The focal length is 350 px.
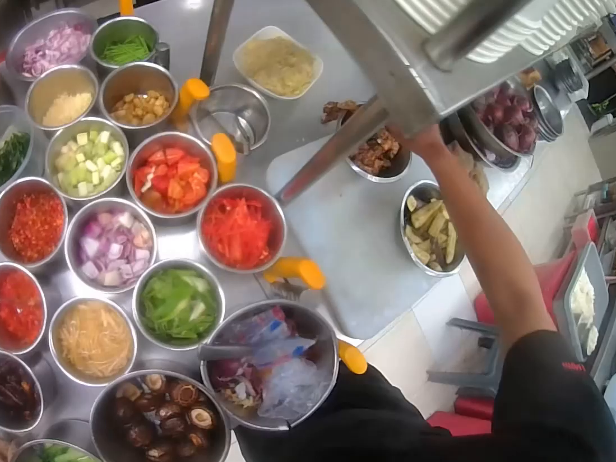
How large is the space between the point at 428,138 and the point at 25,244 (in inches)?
23.25

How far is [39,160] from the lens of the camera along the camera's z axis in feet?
1.308

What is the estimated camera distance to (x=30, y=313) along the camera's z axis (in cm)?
37.4

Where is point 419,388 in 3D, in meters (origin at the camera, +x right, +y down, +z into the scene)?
(0.615, 0.824, 1.618)

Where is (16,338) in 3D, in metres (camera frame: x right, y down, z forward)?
(-0.419, 0.167, 0.351)

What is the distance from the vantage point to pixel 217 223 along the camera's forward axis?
497 millimetres

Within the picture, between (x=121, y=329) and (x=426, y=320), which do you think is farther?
(x=426, y=320)

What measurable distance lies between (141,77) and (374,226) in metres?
0.491

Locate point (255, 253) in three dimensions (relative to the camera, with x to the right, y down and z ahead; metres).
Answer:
(-0.077, 0.033, 0.506)

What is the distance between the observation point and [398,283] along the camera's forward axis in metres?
0.609

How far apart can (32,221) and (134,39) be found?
375 mm

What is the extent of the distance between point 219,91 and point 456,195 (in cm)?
36.2

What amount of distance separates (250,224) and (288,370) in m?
0.224

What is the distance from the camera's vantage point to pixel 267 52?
0.557 m

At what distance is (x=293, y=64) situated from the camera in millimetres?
567

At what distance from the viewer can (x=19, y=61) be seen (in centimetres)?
39.1

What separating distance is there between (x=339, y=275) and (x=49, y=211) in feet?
1.562

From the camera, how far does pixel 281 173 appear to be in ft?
1.831

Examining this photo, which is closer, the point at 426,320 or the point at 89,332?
the point at 89,332

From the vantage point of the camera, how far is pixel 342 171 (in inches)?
24.22
